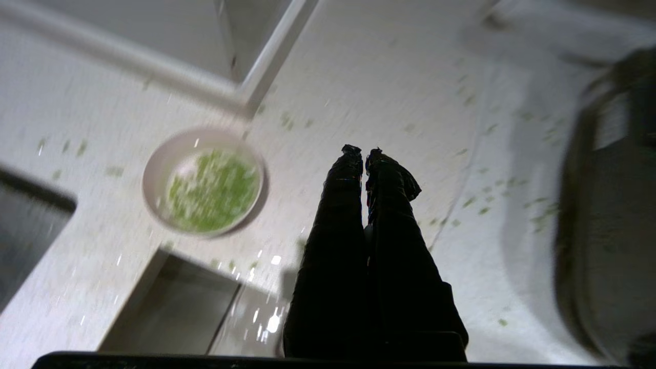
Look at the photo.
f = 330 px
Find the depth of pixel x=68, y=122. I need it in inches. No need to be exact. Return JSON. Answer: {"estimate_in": 15}
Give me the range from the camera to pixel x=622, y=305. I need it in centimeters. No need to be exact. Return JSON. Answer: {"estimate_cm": 30}
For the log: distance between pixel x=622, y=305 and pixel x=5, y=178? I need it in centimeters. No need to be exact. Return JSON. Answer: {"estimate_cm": 64}
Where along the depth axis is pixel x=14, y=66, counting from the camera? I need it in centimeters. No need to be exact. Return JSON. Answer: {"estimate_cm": 40}
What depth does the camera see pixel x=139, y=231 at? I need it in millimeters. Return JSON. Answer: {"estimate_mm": 357}
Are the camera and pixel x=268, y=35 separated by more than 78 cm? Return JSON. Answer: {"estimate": false}
